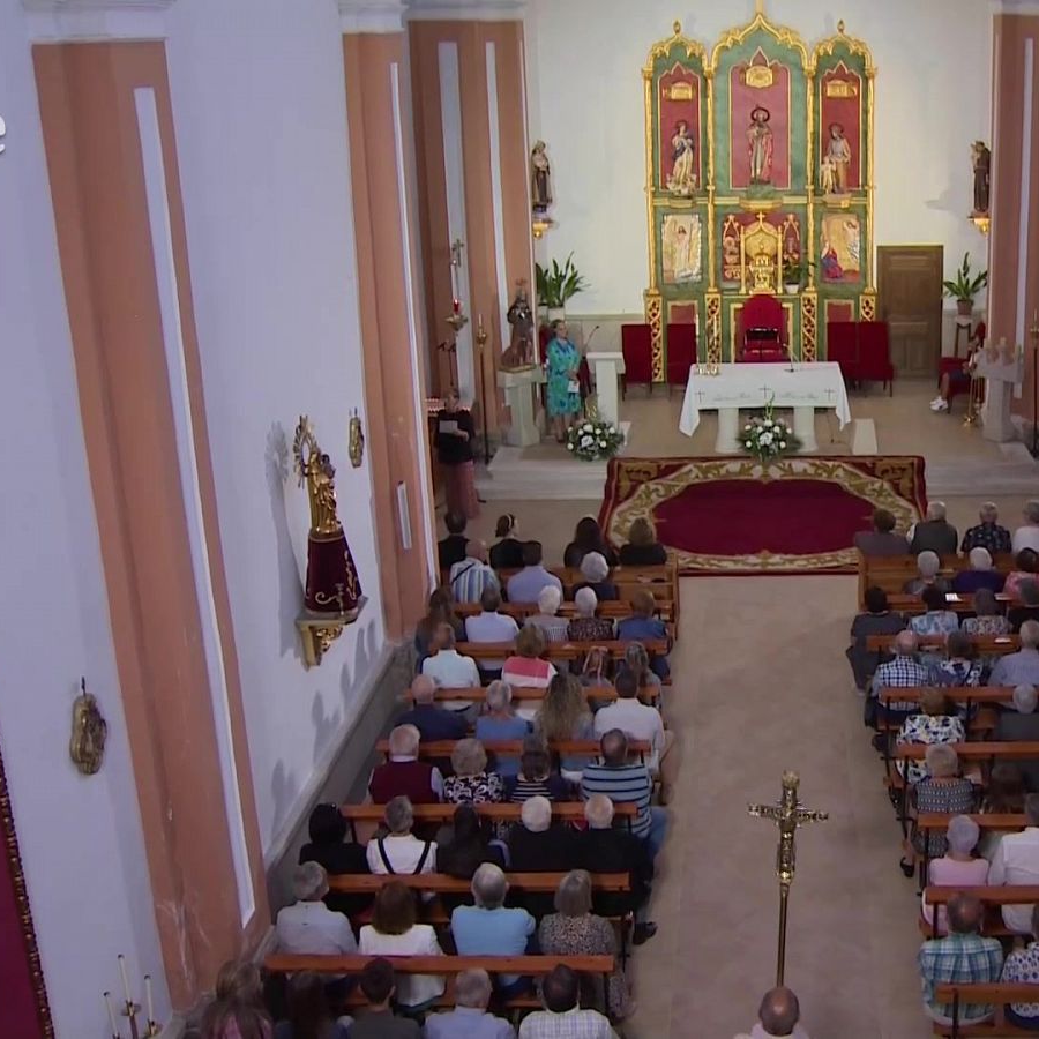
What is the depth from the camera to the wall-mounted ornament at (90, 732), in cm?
672.7
